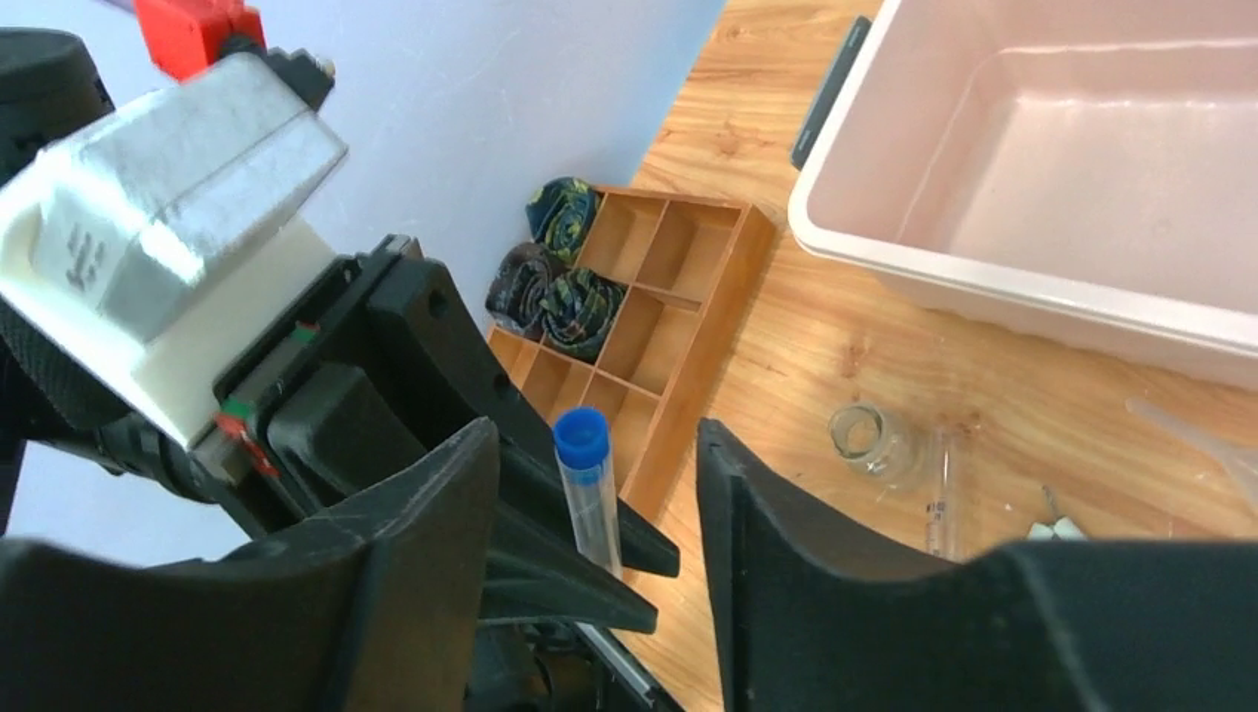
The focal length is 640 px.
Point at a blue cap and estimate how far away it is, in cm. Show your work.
Location: (583, 441)
Edge pixels: (581, 407), (581, 469)
Apparent size = 469 − 407 = 62 px
Physical size ≈ 1.4 cm
Depth = focal length × physical size / apparent size = 640 × 1.4 / 62 = 14.5 cm
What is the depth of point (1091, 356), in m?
0.371
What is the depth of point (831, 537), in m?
0.080
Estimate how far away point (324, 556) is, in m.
0.070
